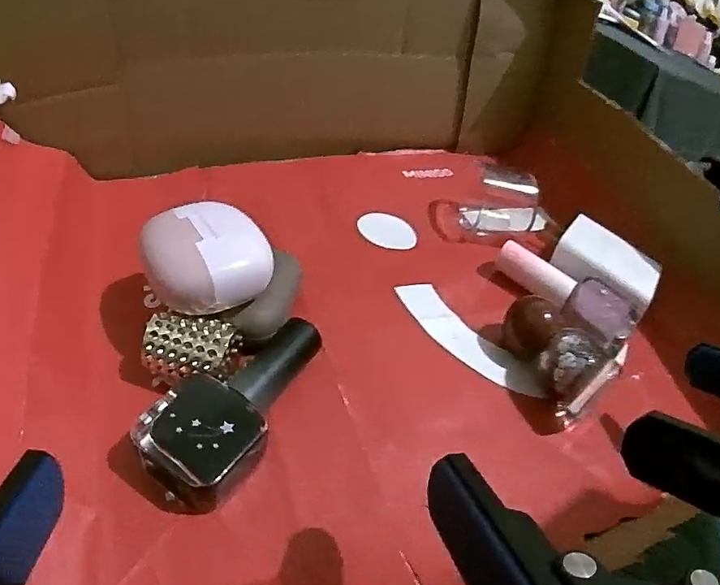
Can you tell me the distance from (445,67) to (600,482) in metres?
0.244

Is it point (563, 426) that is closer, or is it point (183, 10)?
point (563, 426)

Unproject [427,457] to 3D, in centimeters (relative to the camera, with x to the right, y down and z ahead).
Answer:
(2.5, 5.7, 16.9)

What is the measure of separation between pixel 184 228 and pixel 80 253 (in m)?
0.077

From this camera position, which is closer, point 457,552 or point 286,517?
point 457,552

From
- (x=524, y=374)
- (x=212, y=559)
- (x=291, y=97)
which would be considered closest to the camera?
(x=212, y=559)

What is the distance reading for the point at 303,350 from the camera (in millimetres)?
178

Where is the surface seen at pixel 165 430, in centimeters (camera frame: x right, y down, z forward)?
(-5.7, 4.1, 13.6)

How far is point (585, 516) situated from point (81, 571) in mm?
173

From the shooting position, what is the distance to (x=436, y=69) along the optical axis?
0.951 feet

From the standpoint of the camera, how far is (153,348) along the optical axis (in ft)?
0.521

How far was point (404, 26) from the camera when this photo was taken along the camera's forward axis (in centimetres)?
26.3

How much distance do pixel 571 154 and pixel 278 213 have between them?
20.6 centimetres

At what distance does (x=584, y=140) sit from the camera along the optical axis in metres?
0.302

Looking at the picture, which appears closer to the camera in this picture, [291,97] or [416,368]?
[416,368]

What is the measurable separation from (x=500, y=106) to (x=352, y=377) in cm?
23.3

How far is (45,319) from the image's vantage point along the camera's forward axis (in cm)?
16.6

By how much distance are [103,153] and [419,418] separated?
216 mm

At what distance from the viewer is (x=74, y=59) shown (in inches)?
8.08

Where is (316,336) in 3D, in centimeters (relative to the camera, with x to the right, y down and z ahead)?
(-1.6, 1.6, 18.2)

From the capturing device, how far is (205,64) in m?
0.238

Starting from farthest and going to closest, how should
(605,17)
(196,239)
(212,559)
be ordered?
1. (605,17)
2. (196,239)
3. (212,559)

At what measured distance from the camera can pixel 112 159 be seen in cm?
25.1
